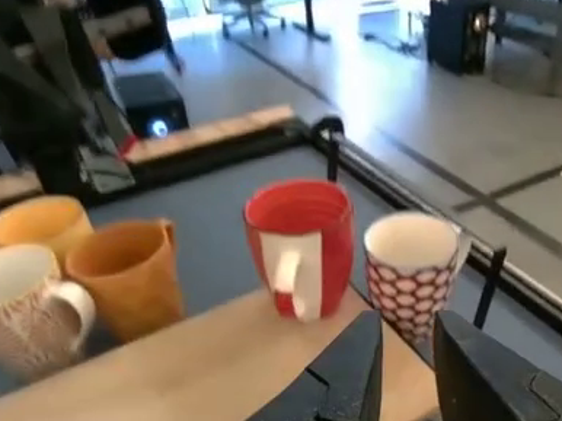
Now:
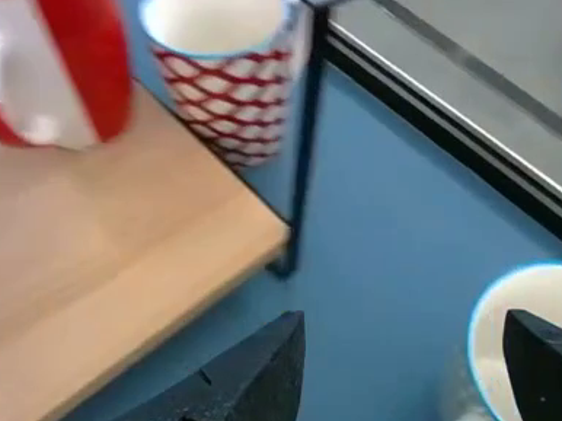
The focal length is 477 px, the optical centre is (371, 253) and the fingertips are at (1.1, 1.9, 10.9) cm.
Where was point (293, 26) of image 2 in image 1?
[458, 249]
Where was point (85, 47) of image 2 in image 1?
[333, 261]
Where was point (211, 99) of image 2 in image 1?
[400, 295]
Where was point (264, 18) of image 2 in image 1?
[443, 244]
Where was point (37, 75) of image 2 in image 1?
[305, 273]
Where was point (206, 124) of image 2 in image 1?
[393, 311]
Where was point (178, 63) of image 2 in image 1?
[385, 271]
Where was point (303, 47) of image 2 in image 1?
[461, 263]
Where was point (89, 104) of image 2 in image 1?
[323, 293]
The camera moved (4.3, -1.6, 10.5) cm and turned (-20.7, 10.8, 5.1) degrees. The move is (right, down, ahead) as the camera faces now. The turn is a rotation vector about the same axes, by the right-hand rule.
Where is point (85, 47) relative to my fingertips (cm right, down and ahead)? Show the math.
Same point in image 1: (333, 261)
Lens distortion: small
With the camera's turn undone = (333, 261) rotated by (20.7, -10.8, -5.1) degrees = (226, 87)
Shift in x = 226 − 85 = 141 px
Pixels from centre = 226 − 371 = -145 px
Depth = (focal length × move right − pixels from centre × move ahead) ÷ shift = (477 × 4.3 − (-145) × 10.5) ÷ 141 = (2051.1 − (-1522.5)) ÷ 141 = 3573.6 ÷ 141 = 25.3 cm
Right of the camera ≈ -15.4 cm
Down from the camera ≈ -11.1 cm
From the fingertips = (right, down, depth) − fingertips = (-15.4, -11.1, 25.3) − (1.1, 1.9, 10.9) = (-16.5, -13.0, 14.4) cm
Would closing now pinch that exact spot? no
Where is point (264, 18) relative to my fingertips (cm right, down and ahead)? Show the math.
Same point in image 1: (443, 244)
Lens distortion: small
With the camera's turn undone = (443, 244) rotated by (20.7, -10.8, -5.1) degrees = (344, 60)
Shift in x = 344 − 264 = 80 px
Pixels from centre = 344 − 371 = -27 px
Depth = (focal length × move right − pixels from centre × move ahead) ÷ shift = (477 × 4.3 − (-27) × 10.5) ÷ 80 = (2051.1 − (-283.5)) ÷ 80 = 2334.6 ÷ 80 = 29.2 cm
Right of the camera ≈ -6.6 cm
Down from the camera ≈ -14.5 cm
From the fingertips = (right, down, depth) − fingertips = (-6.6, -14.5, 29.2) − (1.1, 1.9, 10.9) = (-7.7, -16.4, 18.3) cm
Would closing now pinch that exact spot? no
